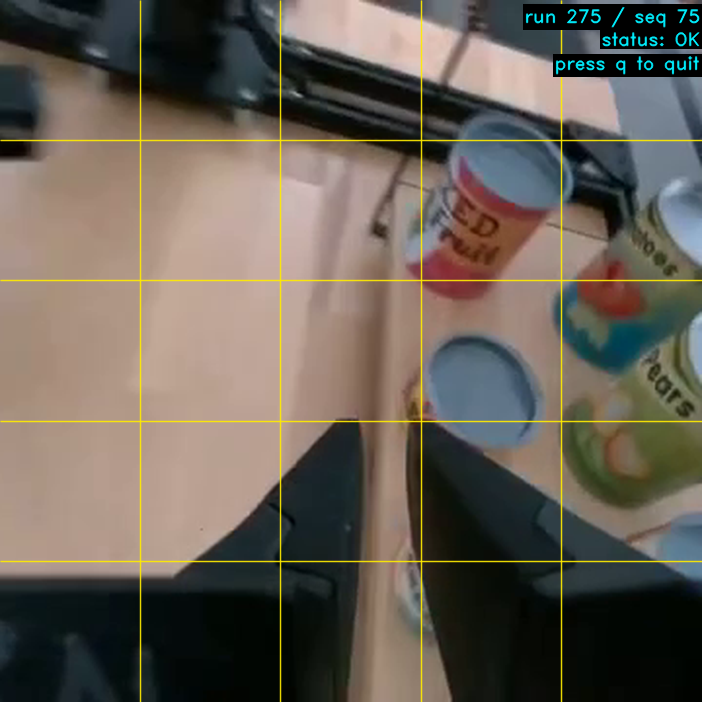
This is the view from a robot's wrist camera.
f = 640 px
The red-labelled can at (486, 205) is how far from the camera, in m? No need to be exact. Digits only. 0.32
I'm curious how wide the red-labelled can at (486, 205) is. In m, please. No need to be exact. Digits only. 0.05
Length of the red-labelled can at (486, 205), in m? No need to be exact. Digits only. 0.10
